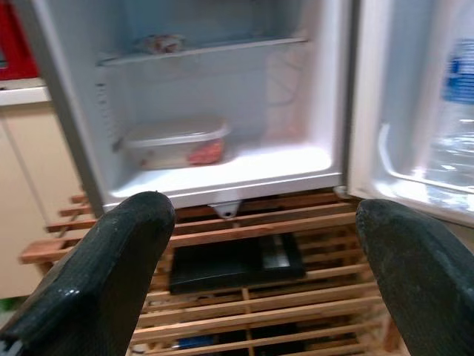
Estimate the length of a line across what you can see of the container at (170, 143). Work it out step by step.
True size ≈ 17.0 cm
Edge pixels: (126, 149), (223, 138)
Size in the image = √((223 − 126)² + (149 − 138)²) = 98 px
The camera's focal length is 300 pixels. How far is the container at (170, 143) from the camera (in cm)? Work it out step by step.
Depth = focal length × true size / size in the image = 300 × 17.0 / 98 = 52.0 cm
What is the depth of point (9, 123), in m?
0.824
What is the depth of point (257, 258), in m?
0.582
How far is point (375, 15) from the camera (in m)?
0.312
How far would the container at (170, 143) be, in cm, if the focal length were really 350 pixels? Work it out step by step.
Depth = focal length × true size / size in the image = 350 × 17.0 / 98 = 60.7 cm
